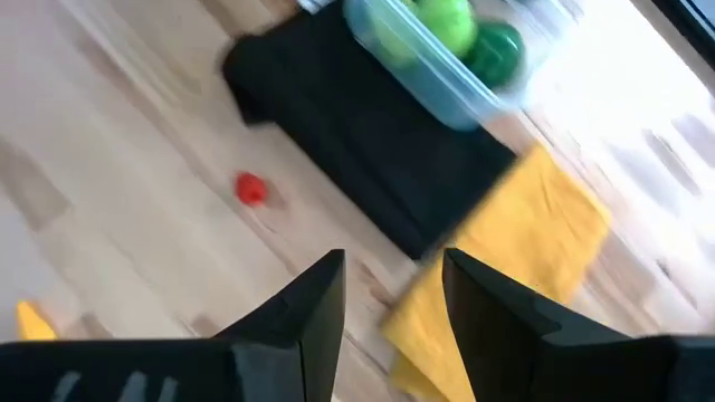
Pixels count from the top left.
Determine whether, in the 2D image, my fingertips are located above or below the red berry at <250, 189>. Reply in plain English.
The fingertips appear below the red berry at <250, 189> in the 2D image.
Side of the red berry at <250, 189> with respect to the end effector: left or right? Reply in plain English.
Left.
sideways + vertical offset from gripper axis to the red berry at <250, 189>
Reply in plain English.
The gripper should go 0.101 metres to the left and 0.035 metres down.
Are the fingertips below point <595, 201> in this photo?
Yes.
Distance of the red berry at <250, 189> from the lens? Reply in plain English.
Roughly 0.285 metres.
